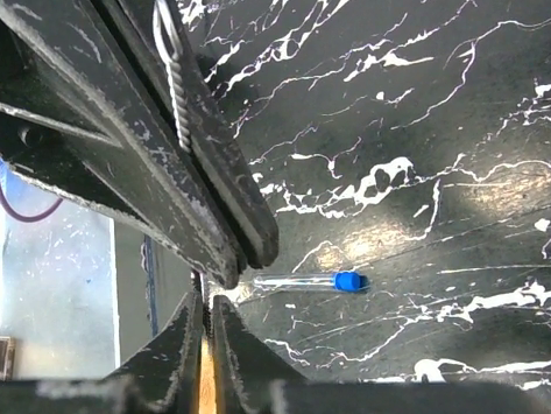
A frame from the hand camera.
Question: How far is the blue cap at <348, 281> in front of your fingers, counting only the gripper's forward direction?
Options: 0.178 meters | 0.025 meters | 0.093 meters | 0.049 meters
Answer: 0.093 meters

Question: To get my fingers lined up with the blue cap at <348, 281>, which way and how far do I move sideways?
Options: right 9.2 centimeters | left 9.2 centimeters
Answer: right 9.2 centimeters

